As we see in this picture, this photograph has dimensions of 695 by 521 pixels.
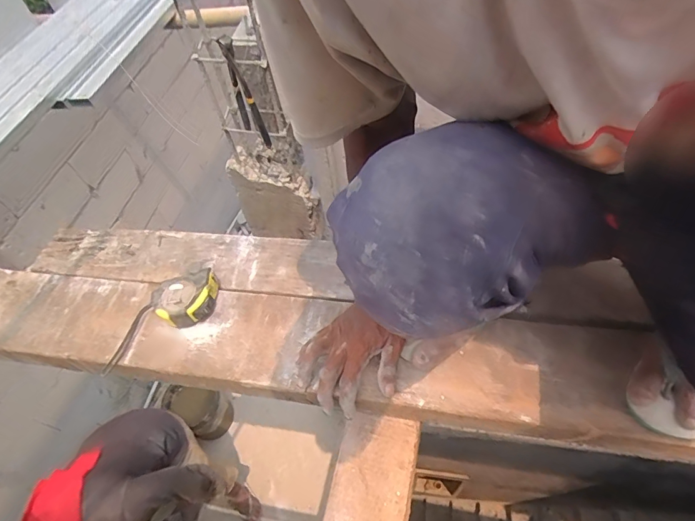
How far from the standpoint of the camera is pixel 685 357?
334 millimetres

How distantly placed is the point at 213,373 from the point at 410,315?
0.45 meters

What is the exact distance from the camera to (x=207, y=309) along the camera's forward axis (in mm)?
636

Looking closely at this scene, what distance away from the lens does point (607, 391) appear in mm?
538

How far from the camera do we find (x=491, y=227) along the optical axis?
0.686 ft

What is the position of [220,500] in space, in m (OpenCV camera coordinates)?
(-0.649, 1.222, 2.140)

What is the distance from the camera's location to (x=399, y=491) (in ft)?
1.86

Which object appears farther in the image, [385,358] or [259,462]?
[259,462]

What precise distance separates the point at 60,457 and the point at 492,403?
2199 millimetres

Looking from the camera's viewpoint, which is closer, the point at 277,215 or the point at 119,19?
the point at 277,215

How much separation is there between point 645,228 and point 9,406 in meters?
2.18

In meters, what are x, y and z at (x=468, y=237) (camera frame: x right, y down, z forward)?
(0.061, -0.011, 0.210)

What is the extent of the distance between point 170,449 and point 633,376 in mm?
1568

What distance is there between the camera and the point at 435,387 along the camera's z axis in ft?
1.88

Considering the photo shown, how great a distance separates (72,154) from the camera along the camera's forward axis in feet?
5.79

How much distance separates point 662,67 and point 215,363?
0.59m

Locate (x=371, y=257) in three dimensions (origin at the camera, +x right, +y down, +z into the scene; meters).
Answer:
(0.013, -0.002, 0.232)

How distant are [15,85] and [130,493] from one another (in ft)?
4.06

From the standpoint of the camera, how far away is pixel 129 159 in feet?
7.21

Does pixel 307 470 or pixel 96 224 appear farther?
pixel 307 470

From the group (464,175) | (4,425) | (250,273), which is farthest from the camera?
(4,425)

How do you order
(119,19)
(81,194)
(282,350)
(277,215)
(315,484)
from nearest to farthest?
(282,350), (277,215), (119,19), (81,194), (315,484)

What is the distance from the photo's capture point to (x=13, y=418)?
170.8cm
